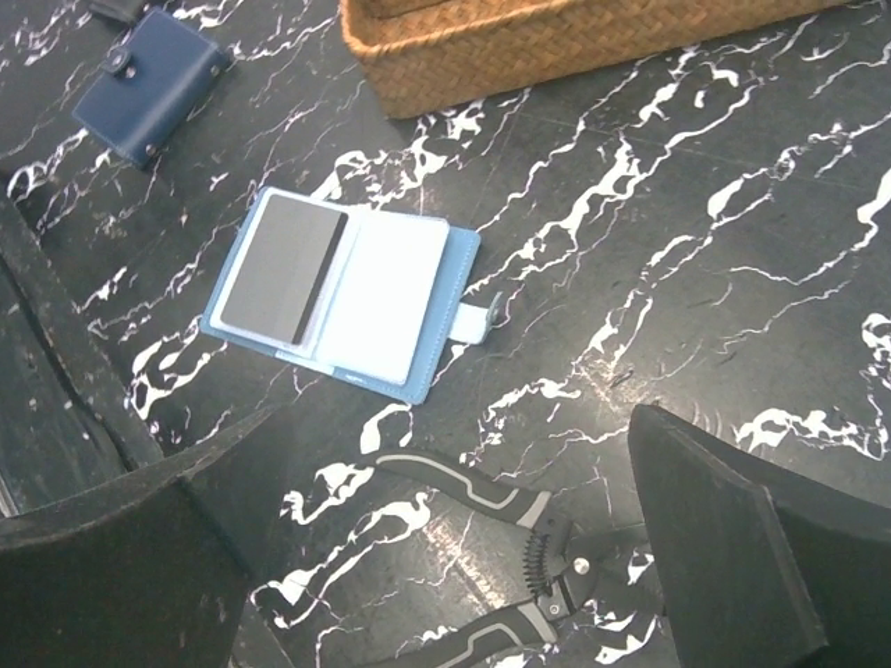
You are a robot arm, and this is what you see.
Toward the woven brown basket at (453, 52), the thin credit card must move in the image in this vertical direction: up.
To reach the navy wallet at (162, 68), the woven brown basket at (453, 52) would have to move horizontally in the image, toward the left.
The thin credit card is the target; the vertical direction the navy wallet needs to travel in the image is down.
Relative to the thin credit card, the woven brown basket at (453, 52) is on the right in the image.
